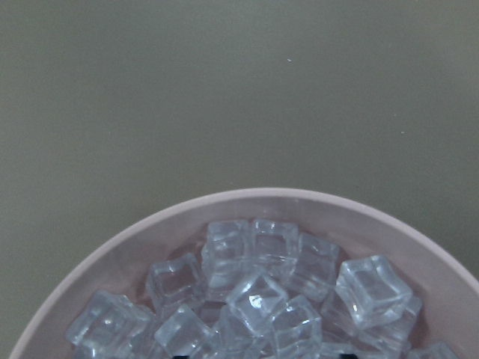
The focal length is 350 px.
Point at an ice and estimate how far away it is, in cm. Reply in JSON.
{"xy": [375, 295], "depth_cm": 14.7}
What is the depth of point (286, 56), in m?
0.24
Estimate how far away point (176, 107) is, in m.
0.23
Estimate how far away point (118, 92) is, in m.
0.23
